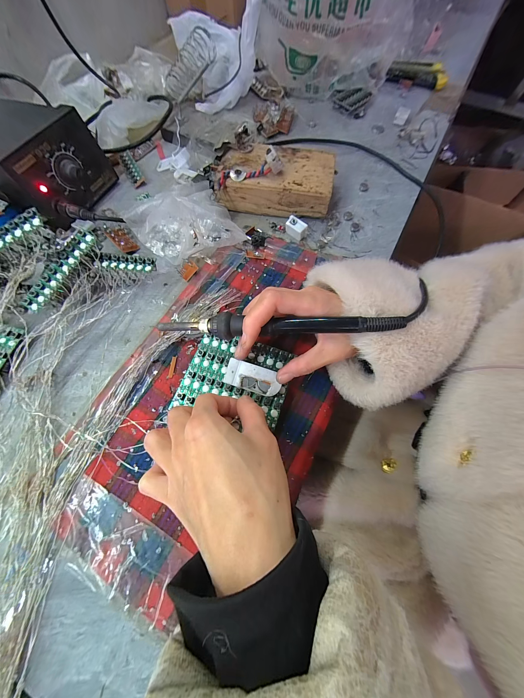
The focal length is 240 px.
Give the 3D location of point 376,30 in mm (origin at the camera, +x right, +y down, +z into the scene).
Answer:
(168, -468, 347)

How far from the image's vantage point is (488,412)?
158 millimetres

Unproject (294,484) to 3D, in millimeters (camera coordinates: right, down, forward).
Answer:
(29, 118, 206)

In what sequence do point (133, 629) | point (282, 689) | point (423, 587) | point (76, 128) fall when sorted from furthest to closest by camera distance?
point (76, 128), point (423, 587), point (133, 629), point (282, 689)

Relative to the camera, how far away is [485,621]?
12.7cm

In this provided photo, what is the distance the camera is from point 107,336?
0.838 feet

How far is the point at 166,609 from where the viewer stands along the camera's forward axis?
17.3cm

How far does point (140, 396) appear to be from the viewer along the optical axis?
22.9cm

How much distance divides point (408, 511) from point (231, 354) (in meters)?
0.228

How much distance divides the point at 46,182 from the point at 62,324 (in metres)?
0.175

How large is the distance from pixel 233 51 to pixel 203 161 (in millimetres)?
171

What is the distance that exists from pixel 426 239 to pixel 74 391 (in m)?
1.100

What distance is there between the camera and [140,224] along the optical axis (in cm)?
30.0

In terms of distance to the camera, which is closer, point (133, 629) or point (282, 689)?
point (282, 689)

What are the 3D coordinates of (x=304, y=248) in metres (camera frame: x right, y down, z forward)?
(0.053, -0.127, 0.296)

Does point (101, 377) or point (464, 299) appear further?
point (101, 377)

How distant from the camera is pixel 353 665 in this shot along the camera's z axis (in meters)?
0.071

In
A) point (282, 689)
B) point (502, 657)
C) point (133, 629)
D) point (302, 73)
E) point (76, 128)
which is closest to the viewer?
point (282, 689)

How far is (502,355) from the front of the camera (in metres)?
0.173

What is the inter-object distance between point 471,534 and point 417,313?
14.3 centimetres

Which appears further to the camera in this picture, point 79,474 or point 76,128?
point 76,128

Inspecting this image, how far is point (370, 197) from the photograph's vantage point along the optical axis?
13.26 inches

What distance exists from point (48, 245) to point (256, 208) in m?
0.232
